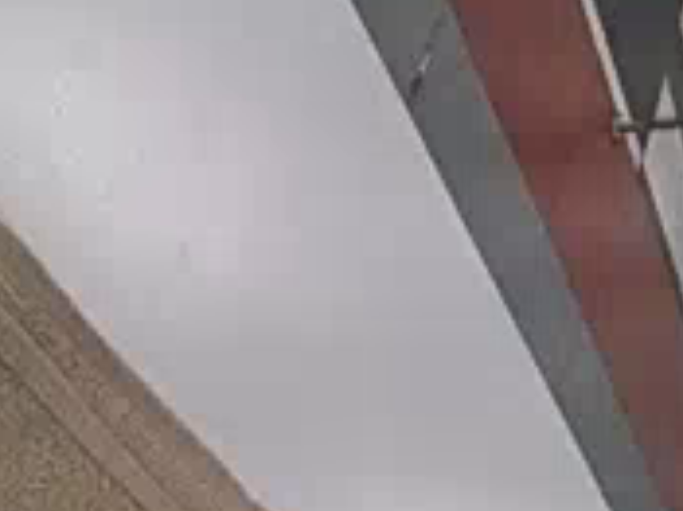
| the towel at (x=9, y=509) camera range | 21 cm. |
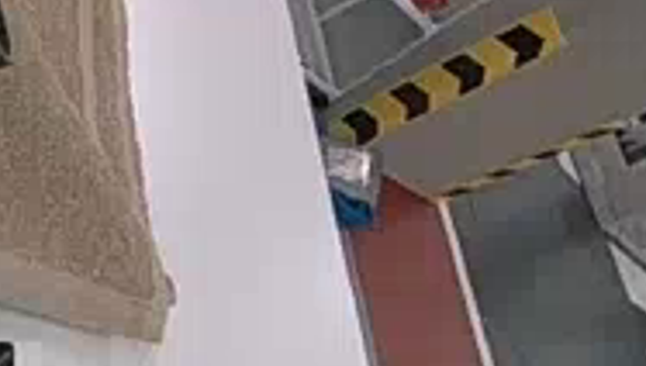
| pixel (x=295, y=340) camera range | 40 cm. |
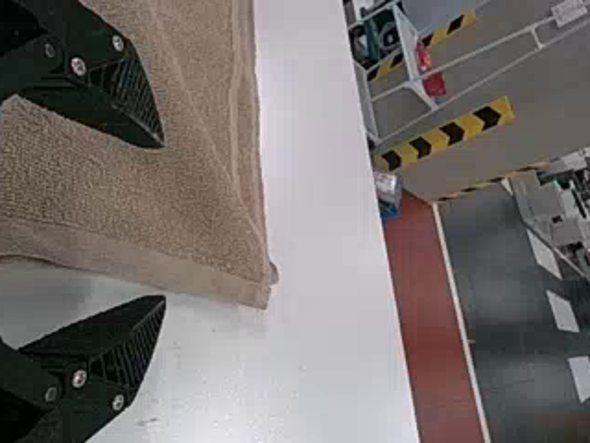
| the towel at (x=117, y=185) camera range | 21 cm. |
